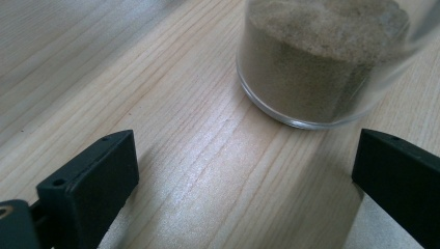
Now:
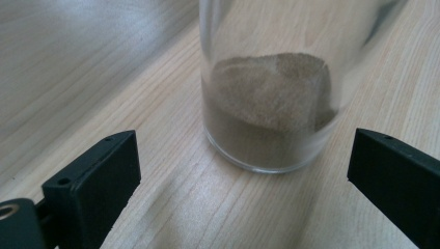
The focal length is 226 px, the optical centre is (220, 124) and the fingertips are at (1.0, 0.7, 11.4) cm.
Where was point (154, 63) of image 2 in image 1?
[171, 15]
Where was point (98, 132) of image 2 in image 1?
[113, 84]
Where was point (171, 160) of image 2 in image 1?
[199, 115]
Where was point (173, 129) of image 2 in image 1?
[199, 82]
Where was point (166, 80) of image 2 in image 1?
[189, 31]
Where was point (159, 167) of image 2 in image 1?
[185, 122]
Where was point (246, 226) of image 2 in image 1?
[285, 188]
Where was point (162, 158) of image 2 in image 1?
[188, 112]
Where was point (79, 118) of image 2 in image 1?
[92, 70]
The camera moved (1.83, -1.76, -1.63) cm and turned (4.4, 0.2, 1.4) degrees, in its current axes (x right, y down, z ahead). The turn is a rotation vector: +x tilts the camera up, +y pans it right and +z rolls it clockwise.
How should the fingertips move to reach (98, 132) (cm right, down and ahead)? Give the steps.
In image 1: (113, 84)
Lens distortion: small
Corrected for the turn = (113, 84) rotated by (-4.4, -0.2, -1.4) degrees = (112, 104)
Parallax in y = 104 - 132 = -28 px
Pixels from centre = 104 - 124 = -20 px
Depth = (focal length * move down - pixels from centre * move ahead) / parallax = (226 * (-1.76) - (-20) * (-1.63)) / (-28) = (-397.76 - 32.6) / (-28) = -430.36 / (-28) = 15.4 cm
Right of the camera = (x - centre x) * depth / focal length = (98 - 220) * 15.4 / 226 = -8.3 cm
Down from the camera = (y - centre y) * depth / focal length = (132 - 124) * 15.4 / 226 = 0.5 cm
Offset = (right, down, depth) - fingertips = (-8.3, 0.5, 15.4) - (1.0, 0.7, 11.4) = (-9.3, -0.2, 4.0) cm
Would the fingertips close on that exact spot? no
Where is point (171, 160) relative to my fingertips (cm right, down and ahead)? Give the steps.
In image 1: (199, 115)
Lens distortion: small
Corrected for the turn = (199, 115) rotated by (-4.4, -0.2, -1.4) degrees = (198, 133)
Parallax in x = 198 - 171 = 27 px
Pixels from centre = 198 - 220 = -22 px
Depth = (focal length * move right - pixels from centre * move ahead) / parallax = (226 * 1.83 - (-22) * (-1.63)) / 27 = (413.58 - 35.86) / 27 = 377.72 / 27 = 14.0 cm
Right of the camera = (x - centre x) * depth / focal length = (171 - 220) * 14.0 / 226 = -3.0 cm
Down from the camera = (y - centre y) * depth / focal length = (160 - 124) * 14.0 / 226 = 2.2 cm
Offset = (right, down, depth) - fingertips = (-3.0, 2.2, 14.0) - (1.0, 0.7, 11.4) = (-4.0, 1.5, 2.6) cm
Would the fingertips close on that exact spot? no
